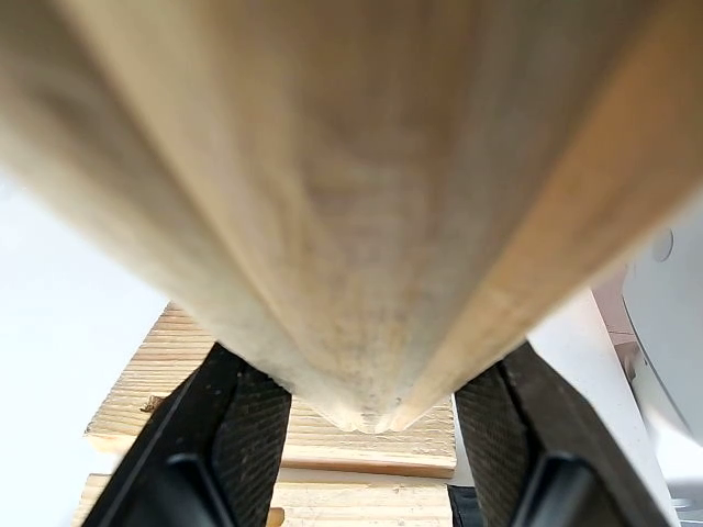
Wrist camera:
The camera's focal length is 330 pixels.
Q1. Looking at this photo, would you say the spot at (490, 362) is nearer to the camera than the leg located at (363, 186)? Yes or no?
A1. no

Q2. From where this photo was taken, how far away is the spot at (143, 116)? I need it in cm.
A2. 3.6 cm

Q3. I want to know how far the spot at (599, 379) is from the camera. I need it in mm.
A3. 258 mm

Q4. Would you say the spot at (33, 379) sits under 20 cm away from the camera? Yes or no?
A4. no

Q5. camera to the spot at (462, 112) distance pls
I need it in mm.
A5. 34 mm

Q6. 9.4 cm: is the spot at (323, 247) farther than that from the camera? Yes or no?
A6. no

